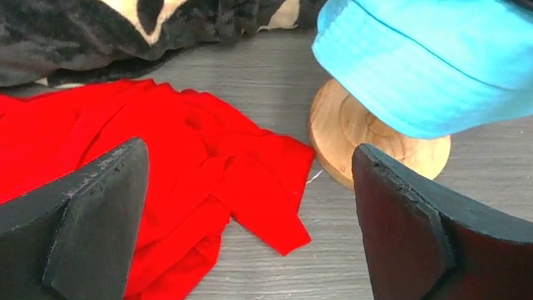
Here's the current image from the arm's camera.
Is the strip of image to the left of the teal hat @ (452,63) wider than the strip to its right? yes
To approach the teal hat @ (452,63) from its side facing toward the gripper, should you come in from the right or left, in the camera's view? left
